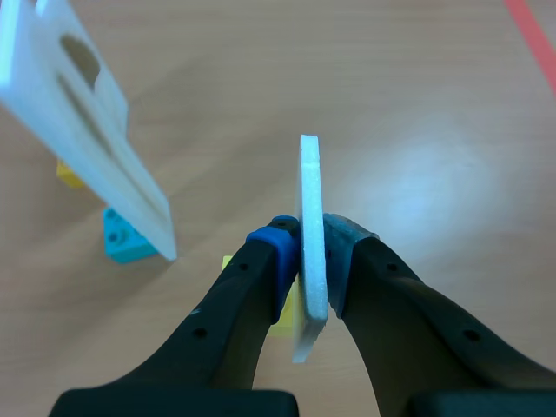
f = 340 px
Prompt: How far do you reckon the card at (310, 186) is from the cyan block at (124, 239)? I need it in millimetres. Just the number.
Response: 137

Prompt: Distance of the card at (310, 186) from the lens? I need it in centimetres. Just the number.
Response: 11.4

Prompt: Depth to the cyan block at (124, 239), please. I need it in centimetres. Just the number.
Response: 20.2

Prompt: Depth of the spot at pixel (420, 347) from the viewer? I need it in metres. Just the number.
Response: 0.071

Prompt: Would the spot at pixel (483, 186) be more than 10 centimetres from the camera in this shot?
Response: Yep.

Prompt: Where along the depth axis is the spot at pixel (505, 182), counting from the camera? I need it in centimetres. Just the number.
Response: 23.5

